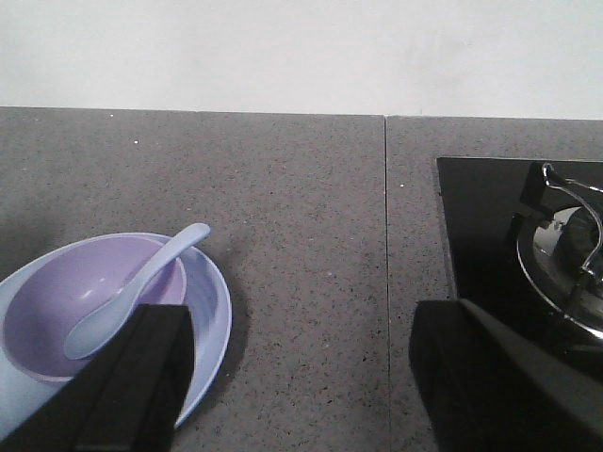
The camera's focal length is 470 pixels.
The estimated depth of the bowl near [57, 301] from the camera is 0.397 meters.
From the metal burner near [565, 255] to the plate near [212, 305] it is 0.312 meters.
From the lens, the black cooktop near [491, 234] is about 0.467 meters away.
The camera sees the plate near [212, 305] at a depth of 0.399 meters.
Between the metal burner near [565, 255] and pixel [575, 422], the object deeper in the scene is the metal burner near [565, 255].
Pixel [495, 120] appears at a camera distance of 0.634 meters.
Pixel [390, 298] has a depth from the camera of 0.418 meters.
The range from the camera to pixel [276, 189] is 0.542 meters.
